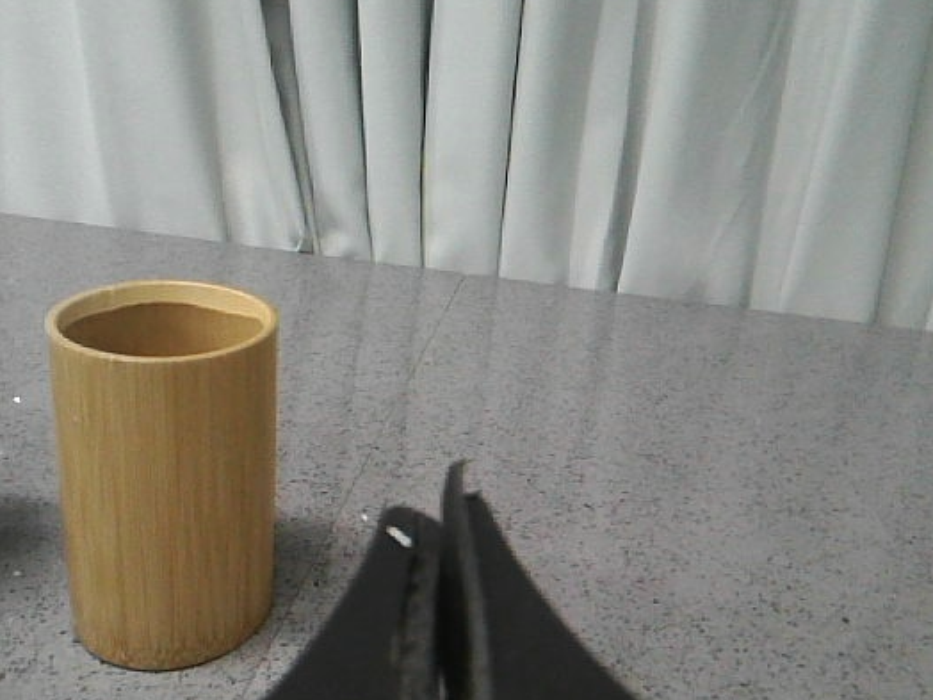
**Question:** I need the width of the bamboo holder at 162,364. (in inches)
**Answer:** approx. 3.0 in

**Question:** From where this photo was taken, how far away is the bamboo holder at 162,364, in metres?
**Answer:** approx. 0.290 m

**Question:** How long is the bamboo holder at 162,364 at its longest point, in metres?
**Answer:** approx. 0.150 m

